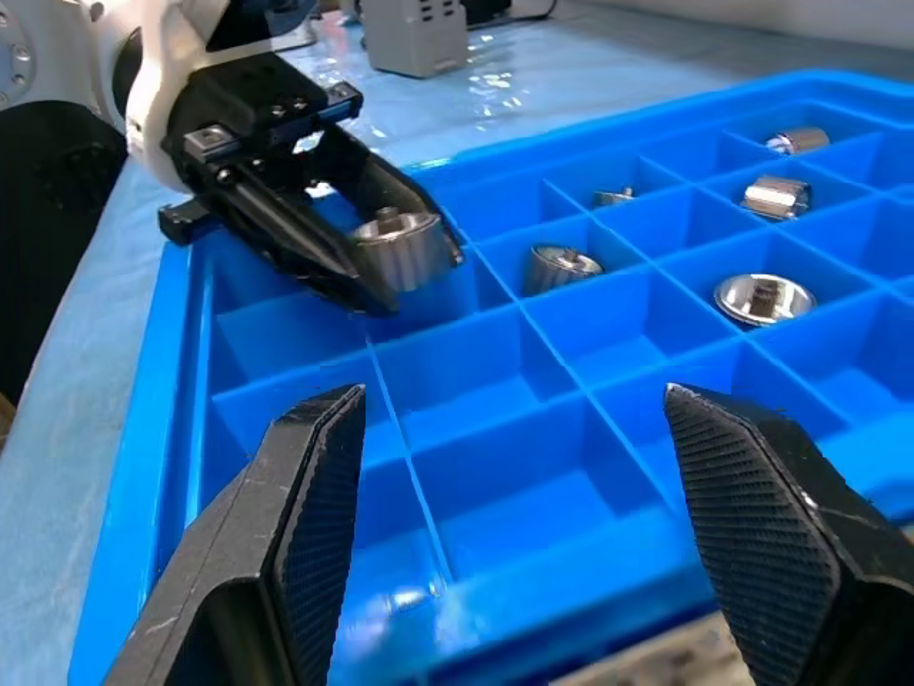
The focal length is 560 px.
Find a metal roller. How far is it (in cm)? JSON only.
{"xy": [404, 243], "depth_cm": 18.1}
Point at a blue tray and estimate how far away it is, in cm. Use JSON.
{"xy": [521, 415], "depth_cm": 16.4}
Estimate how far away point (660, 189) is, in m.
0.251
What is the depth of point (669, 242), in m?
0.260
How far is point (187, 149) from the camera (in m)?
0.185
